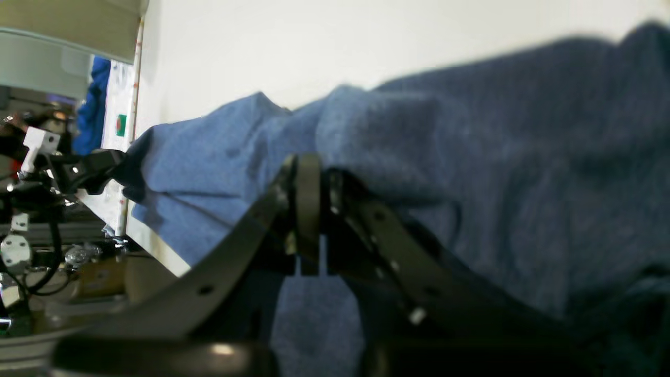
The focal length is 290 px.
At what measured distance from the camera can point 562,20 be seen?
11.5cm

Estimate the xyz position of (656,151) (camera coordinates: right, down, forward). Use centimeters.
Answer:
(10.8, -1.3, 9.4)

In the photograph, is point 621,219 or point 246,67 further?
point 246,67

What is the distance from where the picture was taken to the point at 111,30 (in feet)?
1.695

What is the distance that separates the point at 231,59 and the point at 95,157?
0.260 metres

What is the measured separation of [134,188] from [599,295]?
1.747 feet

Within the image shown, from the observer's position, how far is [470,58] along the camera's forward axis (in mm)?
139

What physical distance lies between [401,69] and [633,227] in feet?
0.404

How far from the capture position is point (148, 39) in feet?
1.697

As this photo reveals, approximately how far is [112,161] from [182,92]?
0.465ft

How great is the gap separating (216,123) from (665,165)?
283 mm

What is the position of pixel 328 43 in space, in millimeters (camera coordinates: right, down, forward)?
(-3, -104, 204)

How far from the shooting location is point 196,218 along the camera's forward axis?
0.312 meters

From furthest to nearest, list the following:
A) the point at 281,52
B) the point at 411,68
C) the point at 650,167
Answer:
the point at 281,52 > the point at 411,68 > the point at 650,167

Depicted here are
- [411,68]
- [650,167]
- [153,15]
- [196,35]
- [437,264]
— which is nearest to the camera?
[437,264]

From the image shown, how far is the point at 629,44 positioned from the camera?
99 mm

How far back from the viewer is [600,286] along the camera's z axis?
0.097m

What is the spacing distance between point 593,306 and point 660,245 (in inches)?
1.16

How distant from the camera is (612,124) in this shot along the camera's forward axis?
9.5 cm

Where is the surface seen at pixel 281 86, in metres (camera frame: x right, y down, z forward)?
(-0.043, -0.085, 0.239)

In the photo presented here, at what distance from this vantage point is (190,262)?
306 mm

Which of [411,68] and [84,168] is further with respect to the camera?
[84,168]

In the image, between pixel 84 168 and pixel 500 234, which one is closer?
pixel 500 234
